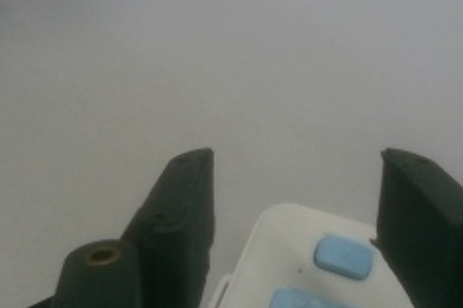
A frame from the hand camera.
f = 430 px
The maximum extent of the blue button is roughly 0.017 metres.
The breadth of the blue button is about 0.012 metres.
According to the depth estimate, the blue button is 0.136 metres from the camera.
